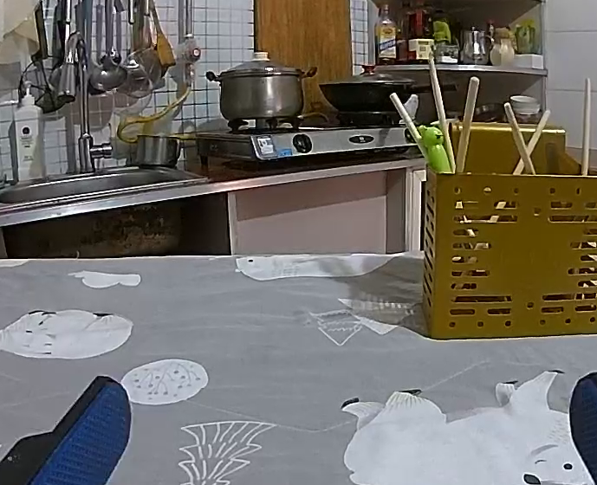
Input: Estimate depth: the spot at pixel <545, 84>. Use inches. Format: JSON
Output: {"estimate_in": 80.0}
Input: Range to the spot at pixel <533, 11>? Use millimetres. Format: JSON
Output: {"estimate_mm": 1982}
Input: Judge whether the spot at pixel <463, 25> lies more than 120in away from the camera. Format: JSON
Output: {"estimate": false}
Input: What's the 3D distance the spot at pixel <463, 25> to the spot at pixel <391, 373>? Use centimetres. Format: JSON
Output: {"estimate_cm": 210.5}
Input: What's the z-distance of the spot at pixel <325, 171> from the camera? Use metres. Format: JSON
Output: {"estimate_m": 1.368}
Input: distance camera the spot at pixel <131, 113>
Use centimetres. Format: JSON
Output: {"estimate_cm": 159.0}
